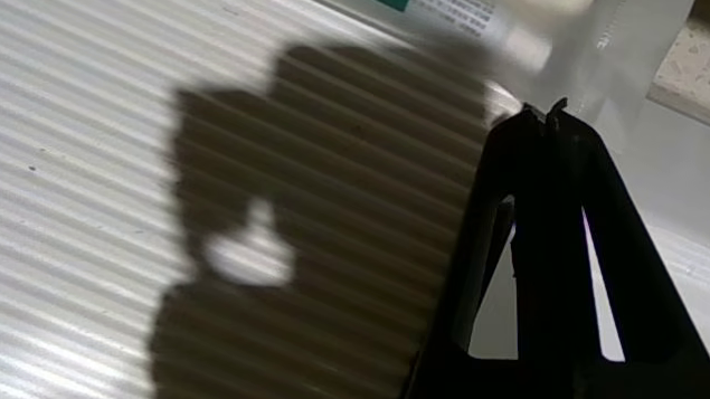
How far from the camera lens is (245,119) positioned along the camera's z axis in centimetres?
17.1

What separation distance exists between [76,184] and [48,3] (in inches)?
1.67

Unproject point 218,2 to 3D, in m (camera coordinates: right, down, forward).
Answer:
(-0.031, -0.046, 0.174)

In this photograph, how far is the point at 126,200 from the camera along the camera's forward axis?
0.550ft

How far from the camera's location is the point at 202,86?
0.17 m

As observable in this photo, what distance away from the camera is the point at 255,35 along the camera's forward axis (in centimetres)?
17.3

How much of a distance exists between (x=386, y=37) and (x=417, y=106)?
18 mm

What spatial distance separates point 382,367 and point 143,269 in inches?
2.18

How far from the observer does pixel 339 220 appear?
168 millimetres

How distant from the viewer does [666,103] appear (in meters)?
0.24

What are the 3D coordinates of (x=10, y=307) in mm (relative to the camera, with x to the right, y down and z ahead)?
(-70, 22, 164)

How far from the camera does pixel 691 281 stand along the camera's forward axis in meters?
0.36

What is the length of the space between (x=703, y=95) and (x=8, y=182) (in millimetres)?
205

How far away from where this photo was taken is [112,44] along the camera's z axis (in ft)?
0.57

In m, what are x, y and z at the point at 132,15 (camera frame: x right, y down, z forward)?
(-0.050, -0.042, 0.174)

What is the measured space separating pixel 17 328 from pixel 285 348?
54 mm

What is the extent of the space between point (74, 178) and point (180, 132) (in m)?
0.02

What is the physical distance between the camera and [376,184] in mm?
169
